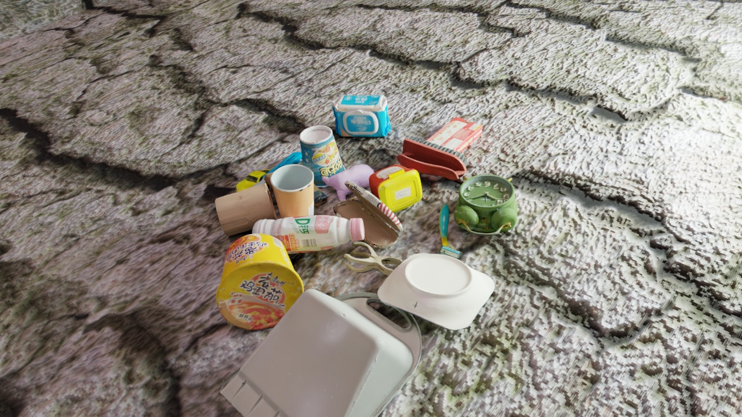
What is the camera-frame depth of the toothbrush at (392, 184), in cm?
111.7
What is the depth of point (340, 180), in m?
1.108
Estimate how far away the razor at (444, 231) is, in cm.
98.3
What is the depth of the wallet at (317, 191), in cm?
111.2
